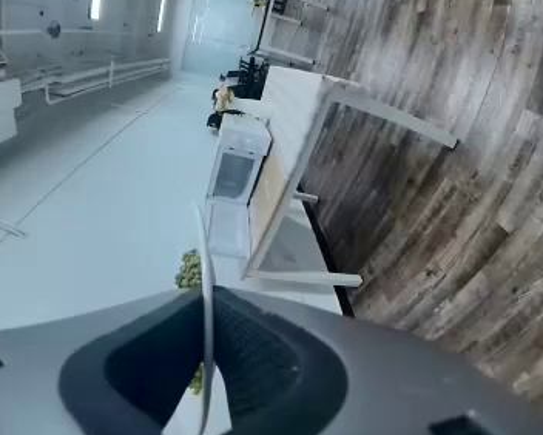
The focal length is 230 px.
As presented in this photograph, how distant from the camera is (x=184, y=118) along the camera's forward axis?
9.972ft

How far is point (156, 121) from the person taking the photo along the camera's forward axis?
8.766 feet

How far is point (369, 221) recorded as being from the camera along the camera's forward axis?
58.12 inches

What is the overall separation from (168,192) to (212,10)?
5290 millimetres

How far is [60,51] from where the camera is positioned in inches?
75.68

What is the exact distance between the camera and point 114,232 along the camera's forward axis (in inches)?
47.42

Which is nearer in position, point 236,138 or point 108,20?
point 236,138

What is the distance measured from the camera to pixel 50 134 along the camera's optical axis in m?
1.595

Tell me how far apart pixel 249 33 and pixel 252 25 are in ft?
0.676

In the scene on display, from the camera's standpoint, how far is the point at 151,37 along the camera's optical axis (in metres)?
4.123

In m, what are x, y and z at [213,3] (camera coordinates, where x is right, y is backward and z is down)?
(-1.078, -3.985, -4.992)

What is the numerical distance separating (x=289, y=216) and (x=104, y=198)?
1.455 m

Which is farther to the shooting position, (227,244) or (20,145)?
(20,145)

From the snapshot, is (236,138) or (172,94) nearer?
(236,138)

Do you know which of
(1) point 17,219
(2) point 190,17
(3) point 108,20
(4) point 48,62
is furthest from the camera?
(2) point 190,17

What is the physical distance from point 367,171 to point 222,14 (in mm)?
5470

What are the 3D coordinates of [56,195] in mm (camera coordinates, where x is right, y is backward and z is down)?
(-1458, -1165, -101)

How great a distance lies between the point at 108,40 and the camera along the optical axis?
2.948 m

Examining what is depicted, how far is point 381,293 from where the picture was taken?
4.173 feet

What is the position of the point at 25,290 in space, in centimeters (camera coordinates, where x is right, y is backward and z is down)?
(-110.2, -70.8, 41.3)

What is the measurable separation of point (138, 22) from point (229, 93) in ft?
17.462

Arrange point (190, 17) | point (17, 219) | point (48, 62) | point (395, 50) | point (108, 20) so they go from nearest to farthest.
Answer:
point (17, 219) → point (395, 50) → point (48, 62) → point (108, 20) → point (190, 17)

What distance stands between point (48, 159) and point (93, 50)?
10.039 ft
